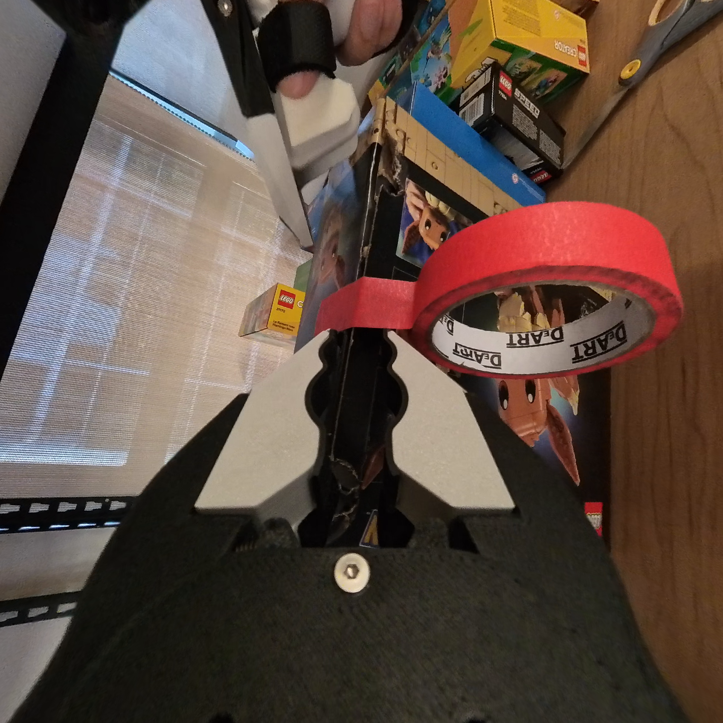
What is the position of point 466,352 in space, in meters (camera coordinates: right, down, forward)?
(0.057, -0.005, 0.166)

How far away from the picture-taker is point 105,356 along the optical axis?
487 millimetres

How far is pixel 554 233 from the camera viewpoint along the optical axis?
0.09 m

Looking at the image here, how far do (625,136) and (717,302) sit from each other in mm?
210

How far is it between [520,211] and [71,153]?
684 millimetres

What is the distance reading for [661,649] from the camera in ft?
0.74

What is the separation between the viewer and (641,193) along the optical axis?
11.78 inches

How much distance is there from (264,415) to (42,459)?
57.6 cm

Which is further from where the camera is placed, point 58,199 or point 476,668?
point 58,199

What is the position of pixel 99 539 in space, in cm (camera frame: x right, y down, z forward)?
(-40.6, 27.5, 47.0)

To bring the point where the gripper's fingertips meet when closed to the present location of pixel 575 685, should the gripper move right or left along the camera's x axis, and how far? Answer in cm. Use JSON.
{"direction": "right", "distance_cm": 2.8}

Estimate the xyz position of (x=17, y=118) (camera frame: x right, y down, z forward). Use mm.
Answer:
(-468, -331, 412)

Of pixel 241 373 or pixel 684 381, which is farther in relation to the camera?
pixel 241 373

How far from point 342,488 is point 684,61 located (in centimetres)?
49.5

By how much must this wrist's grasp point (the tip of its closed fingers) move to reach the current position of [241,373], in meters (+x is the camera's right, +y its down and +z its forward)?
(-0.237, 0.038, 0.447)

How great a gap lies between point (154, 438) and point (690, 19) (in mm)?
834

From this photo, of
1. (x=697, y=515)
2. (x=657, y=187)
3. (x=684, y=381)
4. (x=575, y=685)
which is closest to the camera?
(x=575, y=685)

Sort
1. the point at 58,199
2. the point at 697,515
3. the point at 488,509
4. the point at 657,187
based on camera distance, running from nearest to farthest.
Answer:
the point at 488,509 → the point at 697,515 → the point at 657,187 → the point at 58,199

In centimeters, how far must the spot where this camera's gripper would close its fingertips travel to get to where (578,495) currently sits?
22.6

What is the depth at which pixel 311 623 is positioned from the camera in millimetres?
45

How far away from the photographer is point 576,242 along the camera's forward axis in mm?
89

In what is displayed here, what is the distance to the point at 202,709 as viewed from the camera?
0.04 meters

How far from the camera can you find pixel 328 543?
134 millimetres

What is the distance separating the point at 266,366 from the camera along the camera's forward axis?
628 mm

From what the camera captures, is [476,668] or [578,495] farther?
[578,495]

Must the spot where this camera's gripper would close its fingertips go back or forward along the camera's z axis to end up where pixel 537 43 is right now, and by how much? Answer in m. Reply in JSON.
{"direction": "forward", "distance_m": 0.161}

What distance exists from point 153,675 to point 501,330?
0.20 m
